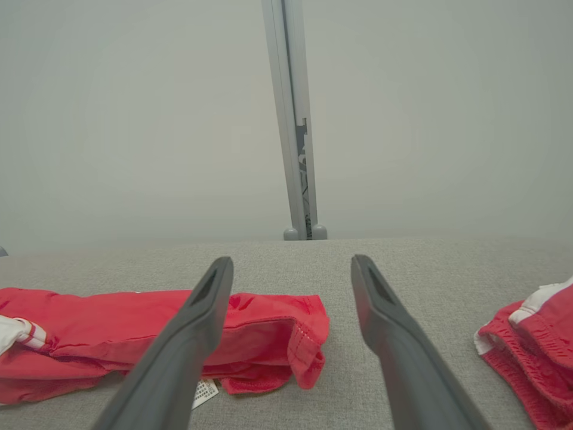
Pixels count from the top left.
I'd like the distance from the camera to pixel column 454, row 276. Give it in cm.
Approximately 33.3cm
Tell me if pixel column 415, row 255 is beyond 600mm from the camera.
No
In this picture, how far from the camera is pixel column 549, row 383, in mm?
Approximately 186mm
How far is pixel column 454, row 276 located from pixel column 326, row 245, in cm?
Approximately 17.5cm
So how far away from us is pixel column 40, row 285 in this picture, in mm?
Approximately 416mm
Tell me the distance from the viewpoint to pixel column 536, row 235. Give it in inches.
Approximately 27.0in
